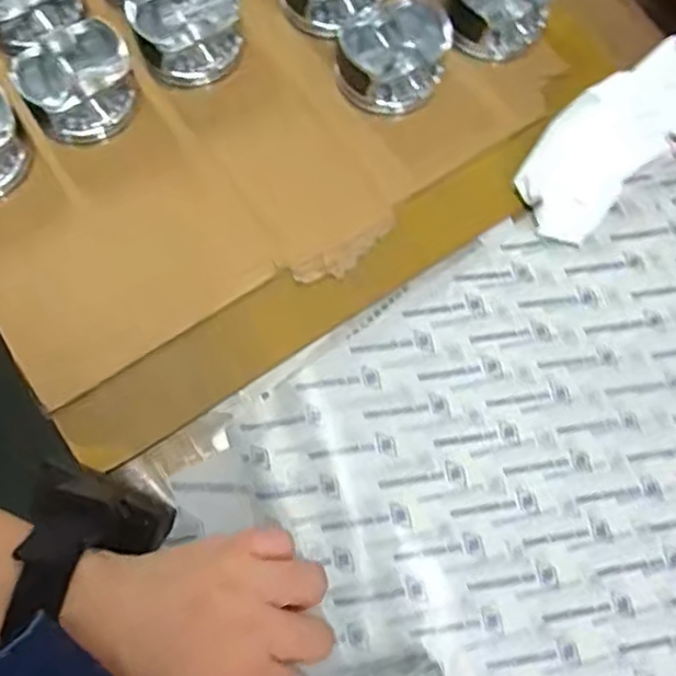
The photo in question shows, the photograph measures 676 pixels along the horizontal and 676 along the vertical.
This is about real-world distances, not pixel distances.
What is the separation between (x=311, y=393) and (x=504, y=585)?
0.563 feet

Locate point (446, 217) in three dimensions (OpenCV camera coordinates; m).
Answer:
(0.080, -0.090, 0.534)

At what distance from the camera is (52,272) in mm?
506

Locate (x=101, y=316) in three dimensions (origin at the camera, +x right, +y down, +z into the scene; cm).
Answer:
(-16.8, -1.6, 49.8)

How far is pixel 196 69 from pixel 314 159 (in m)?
0.115

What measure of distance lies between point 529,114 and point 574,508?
0.301m

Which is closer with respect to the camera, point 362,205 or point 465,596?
point 465,596

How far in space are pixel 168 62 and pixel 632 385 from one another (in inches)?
16.10

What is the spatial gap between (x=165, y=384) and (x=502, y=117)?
0.328 metres

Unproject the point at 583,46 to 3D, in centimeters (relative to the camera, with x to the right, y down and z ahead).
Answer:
(19.5, -23.2, 57.8)

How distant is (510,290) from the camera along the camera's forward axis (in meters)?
0.514

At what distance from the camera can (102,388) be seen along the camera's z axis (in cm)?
48.2

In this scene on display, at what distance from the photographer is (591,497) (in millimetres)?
473

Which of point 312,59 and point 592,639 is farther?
point 312,59

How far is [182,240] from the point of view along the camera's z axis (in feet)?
1.686

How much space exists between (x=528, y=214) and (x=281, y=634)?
35.5 cm

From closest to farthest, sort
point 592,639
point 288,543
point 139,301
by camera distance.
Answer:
point 288,543, point 592,639, point 139,301

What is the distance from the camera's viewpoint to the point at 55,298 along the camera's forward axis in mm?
501

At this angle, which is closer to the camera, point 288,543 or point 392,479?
point 288,543

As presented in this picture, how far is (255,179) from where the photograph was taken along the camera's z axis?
0.525 meters

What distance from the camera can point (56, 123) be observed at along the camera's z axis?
0.512m

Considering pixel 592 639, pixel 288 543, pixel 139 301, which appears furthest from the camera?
pixel 139 301

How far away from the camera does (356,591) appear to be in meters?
0.446
